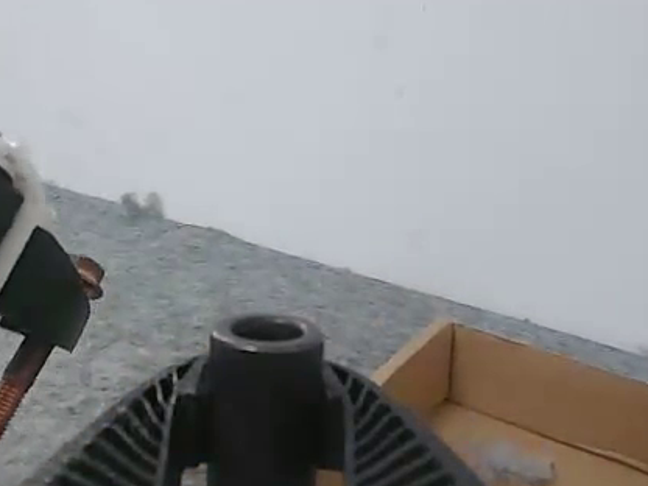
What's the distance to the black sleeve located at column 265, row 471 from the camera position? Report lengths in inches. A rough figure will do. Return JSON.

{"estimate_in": 4}

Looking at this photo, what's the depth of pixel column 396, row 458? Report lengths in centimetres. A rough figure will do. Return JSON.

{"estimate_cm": 9}

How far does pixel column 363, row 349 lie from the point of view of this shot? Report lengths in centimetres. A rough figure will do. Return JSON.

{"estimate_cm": 37}

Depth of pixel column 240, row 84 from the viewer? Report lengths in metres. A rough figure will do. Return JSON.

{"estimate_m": 0.49}

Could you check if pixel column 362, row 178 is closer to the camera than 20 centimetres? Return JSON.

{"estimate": false}

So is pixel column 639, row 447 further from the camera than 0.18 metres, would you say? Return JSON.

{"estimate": true}

